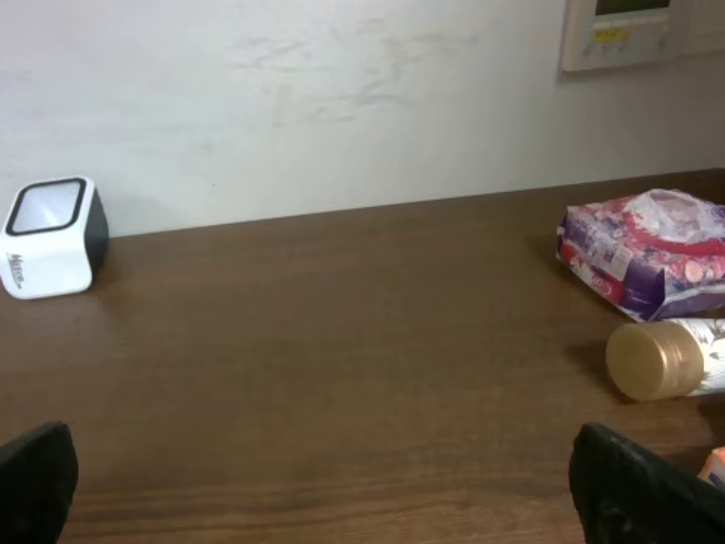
How far from the camera would you say the spot at (79, 281) is? Reply in plain English.

Measured from the camera, the spot at (79, 281) is 0.482 m away.

Work out how far the spot at (61, 272) is from the camera's viewpoint. Reply in plain English.

The range from the camera to the spot at (61, 272) is 0.475 m.

Which of the two, the spot at (508, 50) or the spot at (230, 375), is further from the camera? Reply in plain English.

Of the spot at (508, 50) and the spot at (230, 375), the one farther from the camera is the spot at (508, 50).

Compute the depth of the spot at (358, 398) in camera coordinates. Reply in plain English.

The depth at the spot at (358, 398) is 0.345 m.

Find the depth of the spot at (443, 349). Reply in plain English.

The estimated depth of the spot at (443, 349) from the camera is 0.387 m.

From where this photo was taken, how far away is the spot at (617, 259)? Reply in plain English.

From where the picture was taken, the spot at (617, 259) is about 0.405 m away.

Length of the straight line joining the spot at (358, 398) and the spot at (443, 349)? Reply in plain English.

The actual distance between the spot at (358, 398) and the spot at (443, 349) is close to 0.082 m.

